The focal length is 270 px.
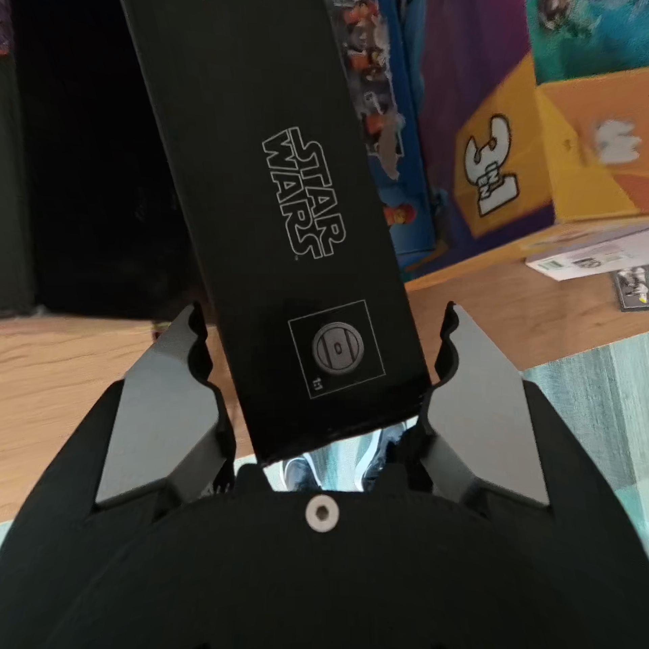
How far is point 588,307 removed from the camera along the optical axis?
0.409m

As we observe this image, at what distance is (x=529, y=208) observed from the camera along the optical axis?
0.356 ft

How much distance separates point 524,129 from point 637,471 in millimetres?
1905

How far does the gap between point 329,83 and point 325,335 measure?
8.0 centimetres

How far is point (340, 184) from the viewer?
88mm

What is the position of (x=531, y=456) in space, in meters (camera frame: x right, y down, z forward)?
(0.047, 0.030, 0.062)

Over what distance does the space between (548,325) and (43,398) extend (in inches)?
25.42

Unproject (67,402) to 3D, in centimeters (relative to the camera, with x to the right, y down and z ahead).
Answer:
(-28.3, 8.6, 29.9)

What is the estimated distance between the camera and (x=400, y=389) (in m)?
0.090

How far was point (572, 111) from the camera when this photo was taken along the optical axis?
0.325 feet

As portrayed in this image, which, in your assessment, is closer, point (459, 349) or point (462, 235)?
point (459, 349)

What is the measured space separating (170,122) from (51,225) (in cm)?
4.6

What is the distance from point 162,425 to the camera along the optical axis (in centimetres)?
6.9

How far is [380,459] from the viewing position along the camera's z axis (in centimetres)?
97.7

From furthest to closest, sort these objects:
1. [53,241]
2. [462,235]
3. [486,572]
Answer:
[462,235]
[53,241]
[486,572]

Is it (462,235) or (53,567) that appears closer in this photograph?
(53,567)

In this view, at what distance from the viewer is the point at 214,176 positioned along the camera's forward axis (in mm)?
83
